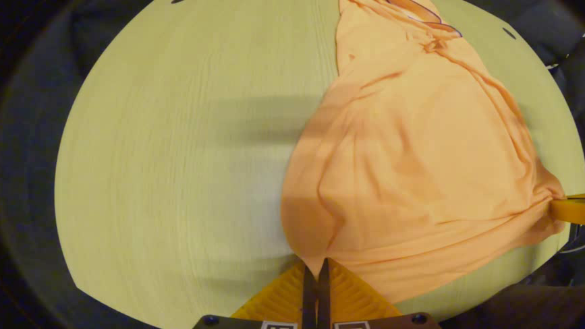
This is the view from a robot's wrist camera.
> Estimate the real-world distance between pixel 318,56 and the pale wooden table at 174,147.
~7.9in
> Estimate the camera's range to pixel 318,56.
~9.0in
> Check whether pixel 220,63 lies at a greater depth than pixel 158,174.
yes
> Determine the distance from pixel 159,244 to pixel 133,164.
~4.2in
